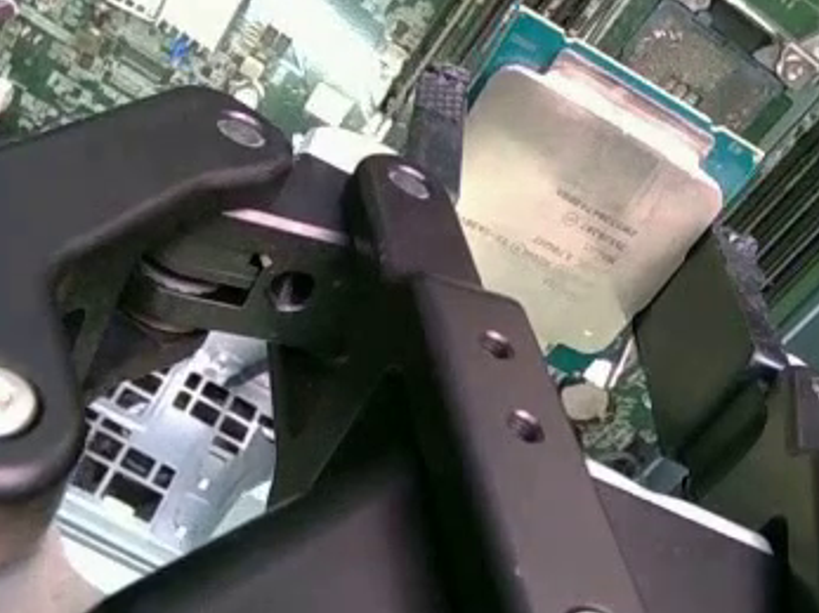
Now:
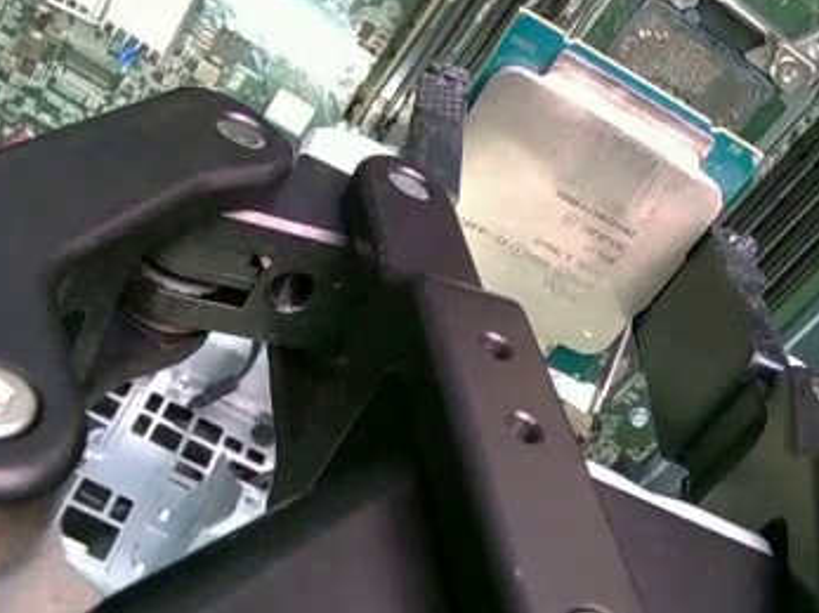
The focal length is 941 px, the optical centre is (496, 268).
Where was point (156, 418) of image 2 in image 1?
[195, 395]
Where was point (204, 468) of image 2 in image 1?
[239, 442]
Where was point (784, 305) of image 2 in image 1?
[791, 292]
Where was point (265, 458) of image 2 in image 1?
hidden
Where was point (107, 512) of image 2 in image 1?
[151, 479]
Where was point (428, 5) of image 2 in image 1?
[459, 6]
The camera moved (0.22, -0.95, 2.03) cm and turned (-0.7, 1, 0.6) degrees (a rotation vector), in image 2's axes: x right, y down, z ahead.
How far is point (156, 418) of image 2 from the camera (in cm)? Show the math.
Same point in image 1: (195, 395)
Lens distortion: small
Without the rotation = (195, 395) rotated by (0.7, -1, -0.6) degrees = (179, 387)
Disparity in y = 387 − 418 = -31 px
Pixels from centre = 387 − 268 = 119 px
Depth = (focal length × move down − pixels from centre × move ahead) / disparity = (941 × (-0.95) − 119 × 2.03) / (-31) = (-893.95 − 241.57) / (-31) = -1135.52 / (-31) = 36.6 cm
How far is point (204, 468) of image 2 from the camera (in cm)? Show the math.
Same point in image 1: (239, 442)
Lens distortion: small
Without the rotation = (239, 442) rotated by (0.7, -1, -0.6) degrees = (224, 434)
Disparity in y = 434 − 468 = -34 px
Pixels from centre = 434 − 268 = 166 px
Depth = (focal length × move down − pixels from centre × move ahead) / disparity = (941 × (-0.95) − 166 × 2.03) / (-34) = (-893.95 − 336.98) / (-34) = -1230.93 / (-34) = 36.2 cm
